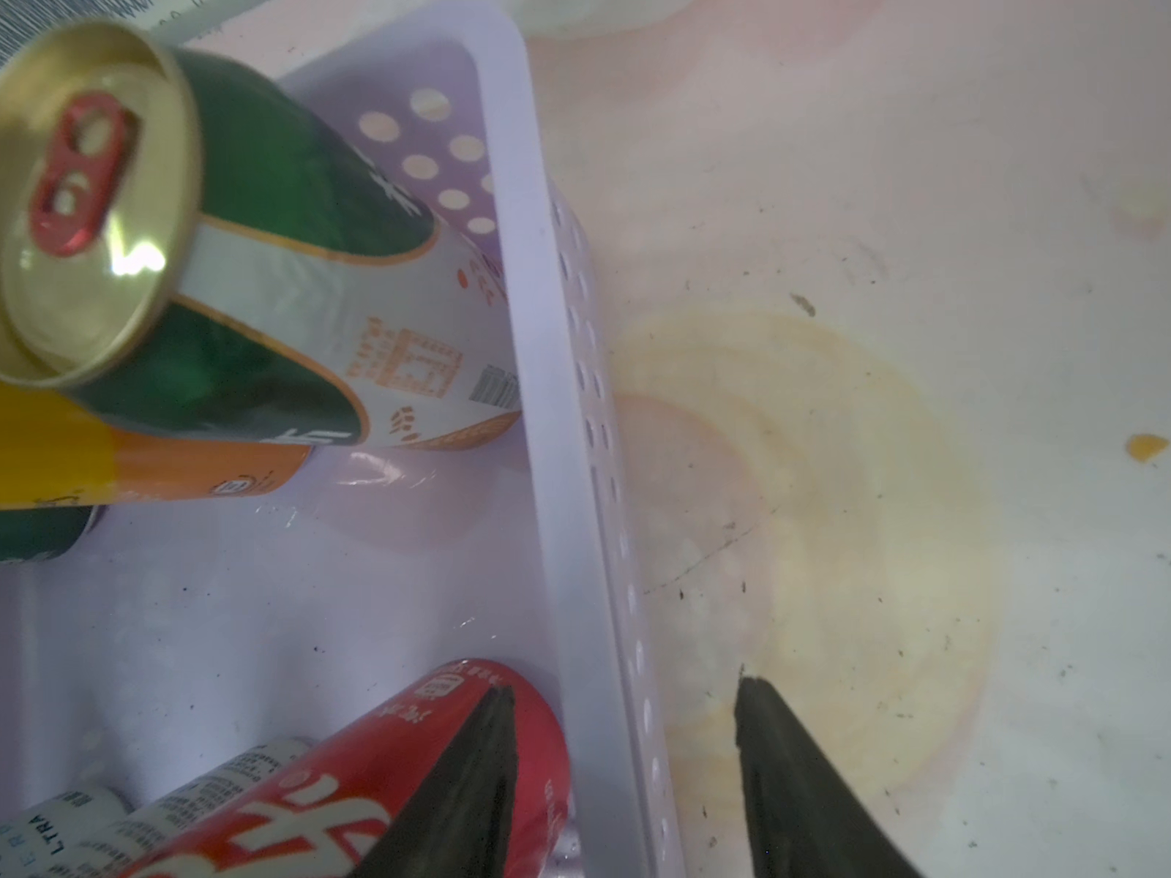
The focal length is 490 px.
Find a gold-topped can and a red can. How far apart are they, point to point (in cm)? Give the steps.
Gold-topped can: at (197, 272), depth ≈ 7.3 cm
Red can: at (304, 827), depth ≈ 9.7 cm
Difference across the image ≈ 9.5 cm
Depth difference = 9.7 - 7.3 = 2.4 cm
Straight-line distance = √(difference across the image² + depth difference²) = √(9.5² + 2.4²) = 9.8 cm
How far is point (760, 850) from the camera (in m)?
0.082
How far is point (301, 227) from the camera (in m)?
0.081
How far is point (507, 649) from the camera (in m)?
0.173
